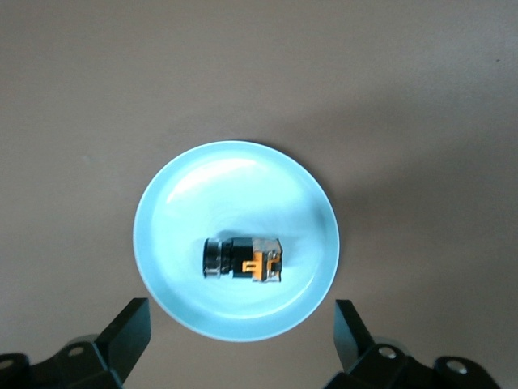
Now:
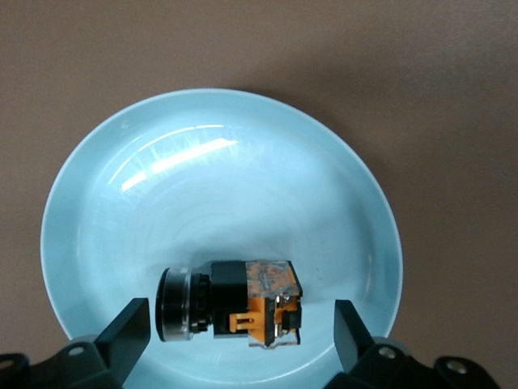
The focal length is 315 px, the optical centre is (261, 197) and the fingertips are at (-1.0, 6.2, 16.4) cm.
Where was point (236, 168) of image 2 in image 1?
[249, 184]
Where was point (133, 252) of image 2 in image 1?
[185, 231]
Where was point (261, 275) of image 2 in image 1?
[261, 244]
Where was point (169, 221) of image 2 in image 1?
[208, 212]
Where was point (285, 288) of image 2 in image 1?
[273, 249]
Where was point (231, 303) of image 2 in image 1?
[244, 255]
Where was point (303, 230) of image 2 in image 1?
[286, 220]
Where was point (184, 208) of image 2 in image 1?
[217, 205]
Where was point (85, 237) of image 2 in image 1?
[157, 221]
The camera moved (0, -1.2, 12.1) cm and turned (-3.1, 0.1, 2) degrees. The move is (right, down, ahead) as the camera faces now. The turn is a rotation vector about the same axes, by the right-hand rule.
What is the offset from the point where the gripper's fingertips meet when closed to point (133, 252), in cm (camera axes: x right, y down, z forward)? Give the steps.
Same point in image 1: (185, 231)
Lens distortion: small
Without the rotation = (185, 231) rotated by (3.1, -0.1, -2) degrees = (186, 216)
Disparity in x = 186 - 133 = 53 px
Pixels from centre = 186 - 261 = -75 px
Depth = (focal length × move right - pixels from centre × move ahead) / disparity = (315 × 0 - (-75) × 12.1) / 53 = (0 - (-907.5)) / 53 = 907.5 / 53 = 17.1 cm
Right of the camera = (x - centre x) × depth / focal length = (133 - 261) × 17.1 / 315 = -6.9 cm
Down from the camera = (y - centre y) × depth / focal length = (252 - 197) × 17.1 / 315 = 3.0 cm
Offset = (right, down, depth) - fingertips = (-6.9, 3.0, 17.1) - (-1.0, 6.2, 16.4) = (-5.9, -3.2, 0.7) cm
Is that point where the fingertips would close? no
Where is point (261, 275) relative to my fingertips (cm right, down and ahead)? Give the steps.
Same point in image 1: (261, 244)
Lens distortion: small
Without the rotation = (261, 244) rotated by (3.1, -0.1, -2) degrees = (262, 227)
Disparity in y = 227 - 275 = -48 px
Pixels from centre = 227 - 197 = 30 px
Depth = (focal length × move down - pixels from centre × move ahead) / disparity = (315 × (-1.2) - 30 × 12.1) / (-48) = (-378 - 363) / (-48) = -741 / (-48) = 15.4 cm
Right of the camera = (x - centre x) × depth / focal length = (261 - 261) × 15.4 / 315 = 0.0 cm
Down from the camera = (y - centre y) × depth / focal length = (275 - 197) × 15.4 / 315 = 3.8 cm
Offset = (right, down, depth) - fingertips = (0.0, 3.8, 15.4) - (-1.0, 6.2, 16.4) = (1.0, -2.4, -1.0) cm
Is that point where the fingertips would close? no
